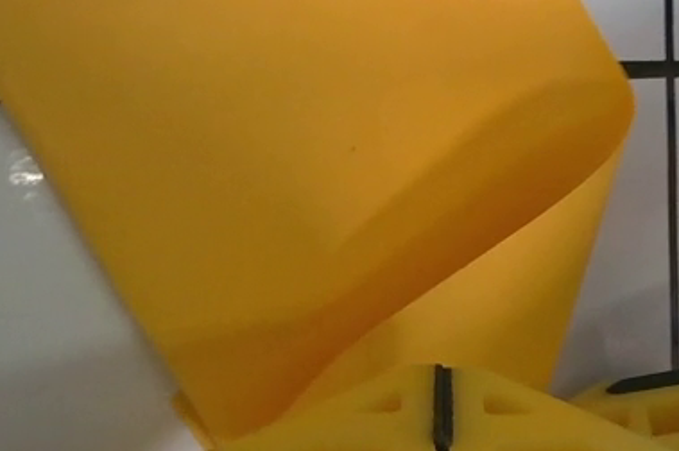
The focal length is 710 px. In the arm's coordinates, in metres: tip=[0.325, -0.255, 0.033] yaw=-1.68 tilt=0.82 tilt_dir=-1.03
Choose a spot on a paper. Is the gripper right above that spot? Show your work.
Paper: at (276, 15)
Spot straight below the gripper: (363, 366)
Offset right in the picture ≈ -0.012 m
Offset up in the picture ≈ 0.053 m
Picture right, in the arm's axes = (cos(yaw), sin(yaw)) = (cos(-1.68), sin(-1.68)) = (-0.109, -0.994)
Picture up, in the arm's axes = (-sin(yaw), cos(yaw)) = (0.994, -0.109)
Move = offset right · picture right + offset up · picture up = -0.012 · (-0.109, -0.994) + 0.053 · (0.994, -0.109) = (0.054, 0.006) m
Target = tip + move = (0.325, -0.255) + (0.054, 0.006) = (0.379, -0.249) m
Distance to move = √(0.054² + 0.006²) = 0.054 m
Lined up (within 0.02 m)? 0.054 ≥ 0.02, so no
